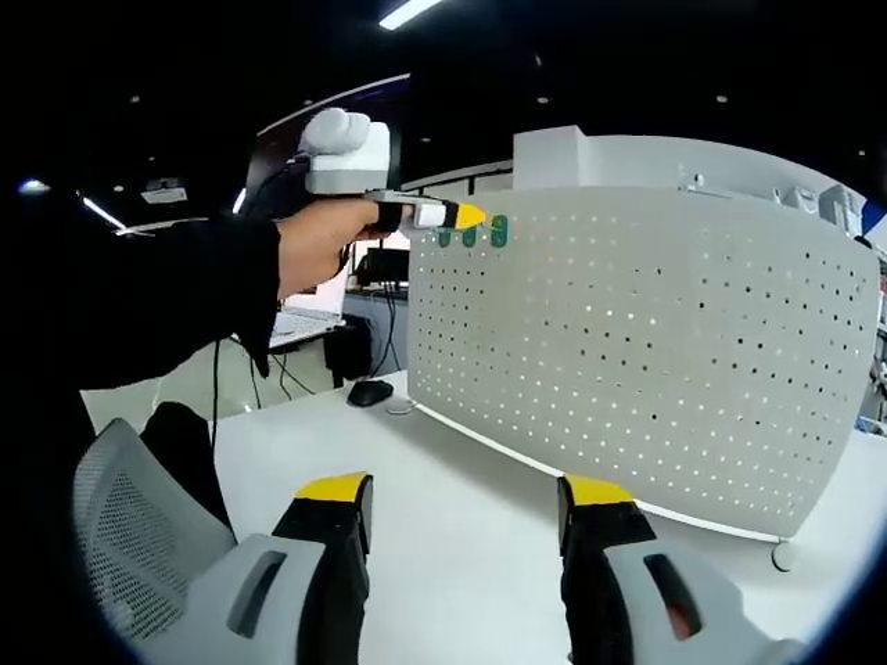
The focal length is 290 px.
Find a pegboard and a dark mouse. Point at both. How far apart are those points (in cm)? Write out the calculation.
Pegboard: pixel (663, 342), depth ≈ 25.0 cm
Dark mouse: pixel (367, 394), depth ≈ 55.5 cm
Difference in the image plane ≈ 40.6 cm
Depth difference = 55.5 − 25.0 = 30.5 cm
Distance = √(difference in the image plane² + depth difference²) = √(40.6² + 30.5²) = 50.8 cm
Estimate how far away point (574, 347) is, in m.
0.322
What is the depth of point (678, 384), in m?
0.242
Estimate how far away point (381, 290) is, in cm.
278.4
